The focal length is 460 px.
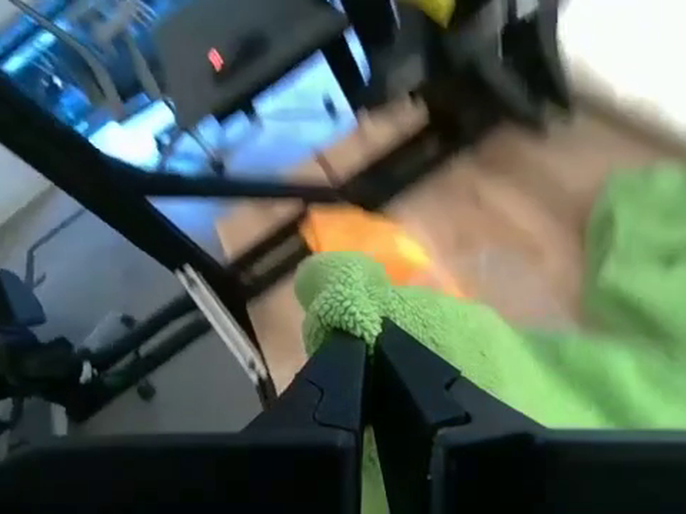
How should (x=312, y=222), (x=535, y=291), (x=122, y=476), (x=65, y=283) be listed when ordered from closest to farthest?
1. (x=122, y=476)
2. (x=535, y=291)
3. (x=312, y=222)
4. (x=65, y=283)

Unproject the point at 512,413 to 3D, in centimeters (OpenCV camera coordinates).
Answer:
(2.3, 2.1, 6.4)

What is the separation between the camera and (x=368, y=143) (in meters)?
0.68

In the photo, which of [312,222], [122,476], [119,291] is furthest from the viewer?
[119,291]

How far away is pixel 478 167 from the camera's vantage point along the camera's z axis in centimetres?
57.0

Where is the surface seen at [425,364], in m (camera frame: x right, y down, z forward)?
(0.014, 0.018, 0.080)

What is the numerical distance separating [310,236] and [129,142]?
8.747 feet

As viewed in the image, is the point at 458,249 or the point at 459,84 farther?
the point at 458,249

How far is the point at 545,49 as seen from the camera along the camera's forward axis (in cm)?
30.4

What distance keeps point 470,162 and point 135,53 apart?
2057mm

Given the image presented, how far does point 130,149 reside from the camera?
2.84 metres

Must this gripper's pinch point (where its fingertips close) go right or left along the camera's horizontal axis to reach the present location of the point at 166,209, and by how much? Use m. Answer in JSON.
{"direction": "left", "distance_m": 0.194}

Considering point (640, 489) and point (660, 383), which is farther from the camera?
point (660, 383)

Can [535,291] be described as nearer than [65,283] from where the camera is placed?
Yes

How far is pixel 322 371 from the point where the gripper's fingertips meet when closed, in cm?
3.5

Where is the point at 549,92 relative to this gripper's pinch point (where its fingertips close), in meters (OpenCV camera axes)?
(0.131, -0.129, 0.204)

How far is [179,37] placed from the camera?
1094 millimetres

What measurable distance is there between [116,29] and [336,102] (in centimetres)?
106.3

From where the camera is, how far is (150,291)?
84.00 inches

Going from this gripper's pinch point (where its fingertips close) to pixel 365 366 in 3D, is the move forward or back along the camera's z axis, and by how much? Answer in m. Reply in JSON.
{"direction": "back", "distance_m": 0.028}

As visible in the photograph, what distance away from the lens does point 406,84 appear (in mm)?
284

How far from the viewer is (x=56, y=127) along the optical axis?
38.2 centimetres

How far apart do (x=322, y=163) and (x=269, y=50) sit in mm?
299

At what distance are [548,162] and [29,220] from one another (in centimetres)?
366.1

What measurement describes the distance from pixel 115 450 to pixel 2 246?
396.7 cm

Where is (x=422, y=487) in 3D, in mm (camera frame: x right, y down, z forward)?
(11, 32, 65)

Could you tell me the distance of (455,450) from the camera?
0.177 ft
